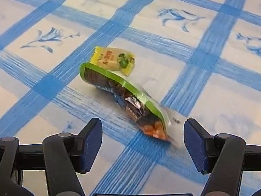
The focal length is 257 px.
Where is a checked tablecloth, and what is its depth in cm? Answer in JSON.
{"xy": [245, 32], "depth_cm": 29.9}
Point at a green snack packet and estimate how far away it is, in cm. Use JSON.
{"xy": [124, 97], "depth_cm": 20.2}
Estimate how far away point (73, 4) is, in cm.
35.2
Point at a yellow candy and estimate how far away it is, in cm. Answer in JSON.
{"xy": [113, 60], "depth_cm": 25.6}
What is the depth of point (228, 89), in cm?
23.6
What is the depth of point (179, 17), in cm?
32.0
